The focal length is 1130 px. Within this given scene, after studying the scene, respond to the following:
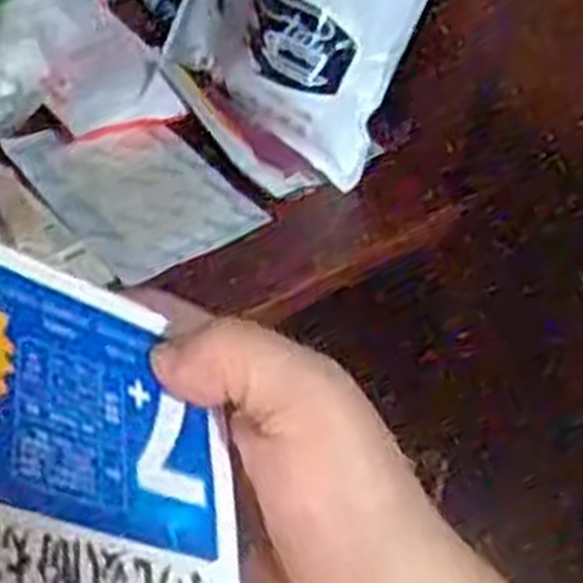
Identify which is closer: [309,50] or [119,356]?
[119,356]

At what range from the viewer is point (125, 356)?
0.29 meters

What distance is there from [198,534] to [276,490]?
2.3 cm

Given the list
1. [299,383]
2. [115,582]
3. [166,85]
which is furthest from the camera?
[166,85]

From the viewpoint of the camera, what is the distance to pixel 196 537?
10.99 inches

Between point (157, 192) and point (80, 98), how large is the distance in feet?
0.27

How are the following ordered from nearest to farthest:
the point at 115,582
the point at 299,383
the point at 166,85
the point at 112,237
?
the point at 115,582 → the point at 299,383 → the point at 112,237 → the point at 166,85

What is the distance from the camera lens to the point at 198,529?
0.28 m

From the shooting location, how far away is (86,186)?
2.133ft

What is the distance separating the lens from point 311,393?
0.932 feet

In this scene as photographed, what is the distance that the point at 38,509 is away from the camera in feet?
0.81

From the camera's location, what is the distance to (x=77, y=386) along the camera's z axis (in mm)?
272

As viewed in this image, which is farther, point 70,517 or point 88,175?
point 88,175

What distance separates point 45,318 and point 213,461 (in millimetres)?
59

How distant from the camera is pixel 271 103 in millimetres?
695

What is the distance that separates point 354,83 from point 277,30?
0.184 ft

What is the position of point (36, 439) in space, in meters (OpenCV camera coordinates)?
(-0.058, 0.033, 0.256)

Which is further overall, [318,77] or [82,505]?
[318,77]

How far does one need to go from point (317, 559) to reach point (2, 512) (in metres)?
0.09

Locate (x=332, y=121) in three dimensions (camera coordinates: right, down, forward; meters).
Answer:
(0.024, -0.102, 0.674)

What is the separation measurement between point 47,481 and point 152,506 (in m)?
0.03

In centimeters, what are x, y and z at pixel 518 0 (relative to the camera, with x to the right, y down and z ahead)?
(12.1, -15.5, 60.0)

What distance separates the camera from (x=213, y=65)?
0.72 m
